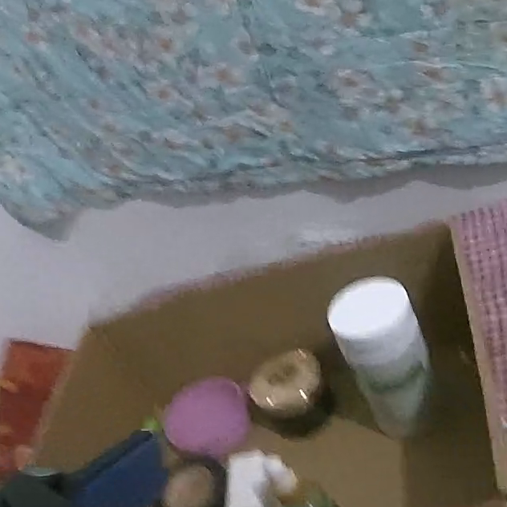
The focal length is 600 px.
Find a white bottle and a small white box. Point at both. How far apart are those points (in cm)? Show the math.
White bottle: at (382, 358), depth ≈ 34.5 cm
Small white box: at (253, 483), depth ≈ 35.9 cm
Difference across the image ≈ 11.3 cm
Depth difference = 35.9 - 34.5 = 1.4 cm
Distance = sqrt(difference across the image^2 + depth difference^2) = sqrt(11.3^2 + 1.4^2) = 11.4 cm
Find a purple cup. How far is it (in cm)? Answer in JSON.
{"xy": [207, 415], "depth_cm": 46.0}
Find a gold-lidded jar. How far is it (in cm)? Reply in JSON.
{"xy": [285, 383], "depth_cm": 42.4}
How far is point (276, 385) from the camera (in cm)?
42.4
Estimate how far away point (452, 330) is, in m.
0.439
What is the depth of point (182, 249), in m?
1.189
